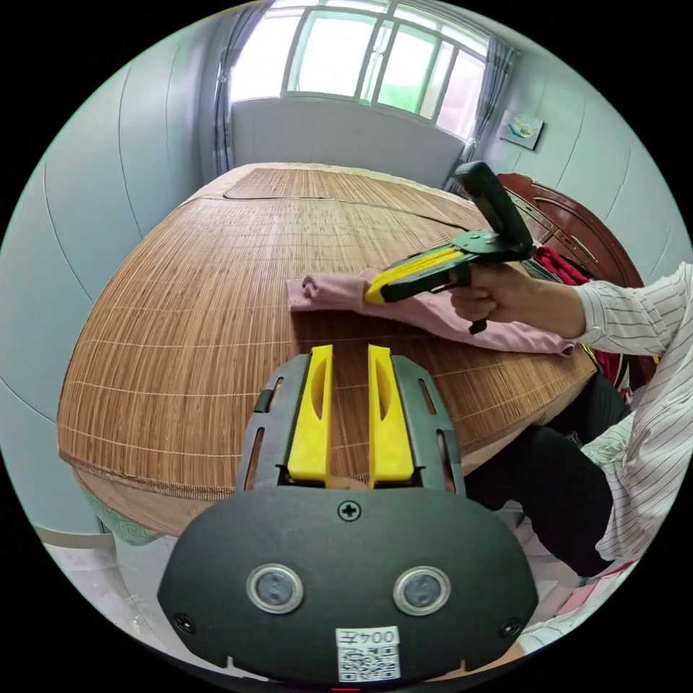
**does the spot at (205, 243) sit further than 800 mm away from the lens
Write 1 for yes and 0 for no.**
0

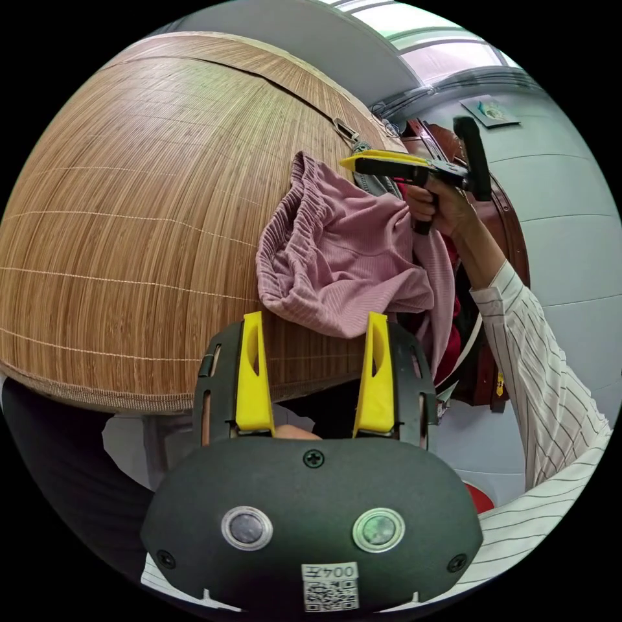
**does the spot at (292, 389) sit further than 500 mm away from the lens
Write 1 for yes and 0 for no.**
0

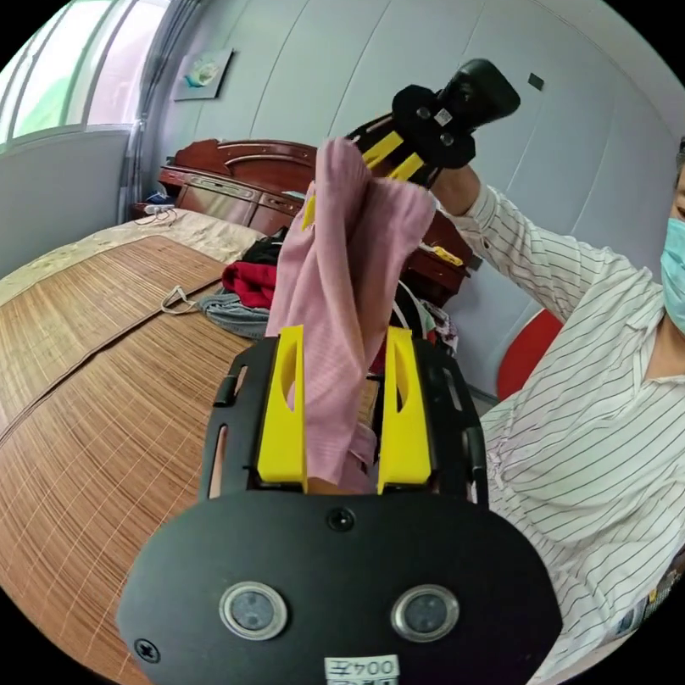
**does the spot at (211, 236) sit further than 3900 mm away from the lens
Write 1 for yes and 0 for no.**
0

